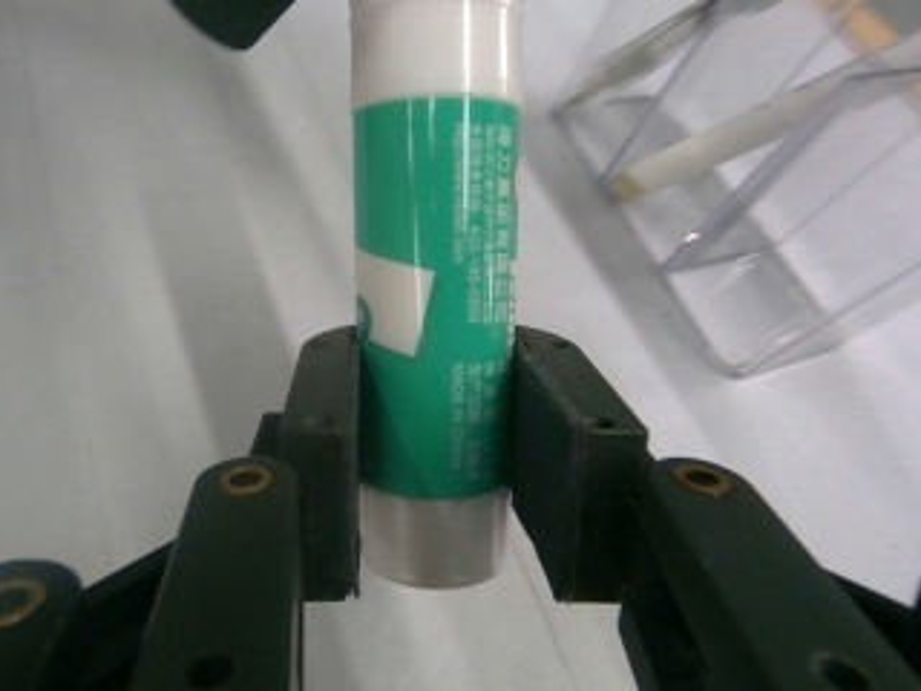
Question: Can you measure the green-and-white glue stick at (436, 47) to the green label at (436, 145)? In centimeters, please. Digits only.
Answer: 1.3

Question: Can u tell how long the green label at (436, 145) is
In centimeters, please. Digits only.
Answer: 5.6

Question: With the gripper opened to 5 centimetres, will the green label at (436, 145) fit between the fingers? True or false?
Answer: true

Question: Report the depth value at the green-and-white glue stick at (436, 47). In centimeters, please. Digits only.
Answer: 8.3

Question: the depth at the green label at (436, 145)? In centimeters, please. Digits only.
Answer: 8.5

